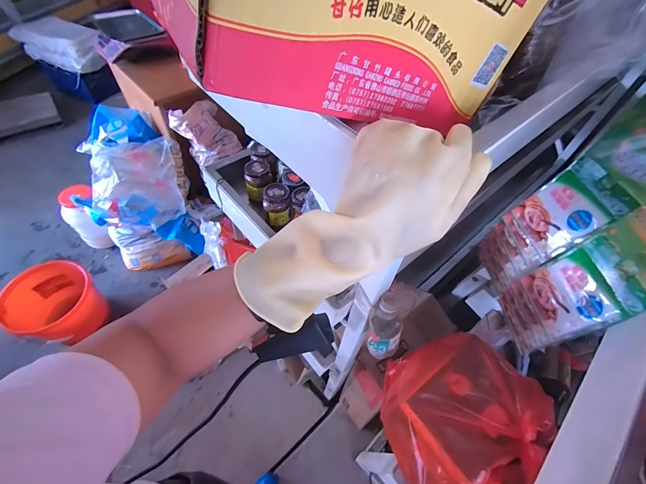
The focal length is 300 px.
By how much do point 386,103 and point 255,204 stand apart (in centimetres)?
58.4

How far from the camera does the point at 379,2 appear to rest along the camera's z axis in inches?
8.20

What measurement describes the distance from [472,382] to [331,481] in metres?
0.873

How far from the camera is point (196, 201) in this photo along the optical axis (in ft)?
5.965

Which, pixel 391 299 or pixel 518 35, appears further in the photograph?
pixel 391 299

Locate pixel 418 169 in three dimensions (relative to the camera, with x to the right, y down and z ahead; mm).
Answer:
(68, -52, 211)

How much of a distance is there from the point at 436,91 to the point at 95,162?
1.727m

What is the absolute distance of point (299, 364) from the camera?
1365mm

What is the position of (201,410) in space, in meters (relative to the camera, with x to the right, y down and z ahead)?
(-0.541, 0.749, 1.318)

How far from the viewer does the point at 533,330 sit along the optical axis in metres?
0.593

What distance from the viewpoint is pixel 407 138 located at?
22.8 cm

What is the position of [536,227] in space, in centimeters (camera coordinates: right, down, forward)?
(43.2, -2.9, 60.0)

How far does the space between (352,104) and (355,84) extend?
1.6 centimetres

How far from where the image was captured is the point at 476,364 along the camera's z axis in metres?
0.535

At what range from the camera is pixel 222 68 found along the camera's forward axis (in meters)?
0.194

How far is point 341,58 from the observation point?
22.3cm

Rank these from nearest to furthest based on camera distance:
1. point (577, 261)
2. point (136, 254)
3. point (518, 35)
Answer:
point (518, 35) < point (577, 261) < point (136, 254)

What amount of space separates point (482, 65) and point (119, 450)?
44.6 centimetres

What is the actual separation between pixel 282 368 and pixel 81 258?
1419 mm

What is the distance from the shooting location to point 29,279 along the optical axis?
140.4cm

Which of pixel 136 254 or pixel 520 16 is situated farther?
pixel 136 254

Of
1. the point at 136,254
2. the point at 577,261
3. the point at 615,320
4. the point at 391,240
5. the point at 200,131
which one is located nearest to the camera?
the point at 391,240

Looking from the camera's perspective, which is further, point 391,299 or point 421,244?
point 391,299
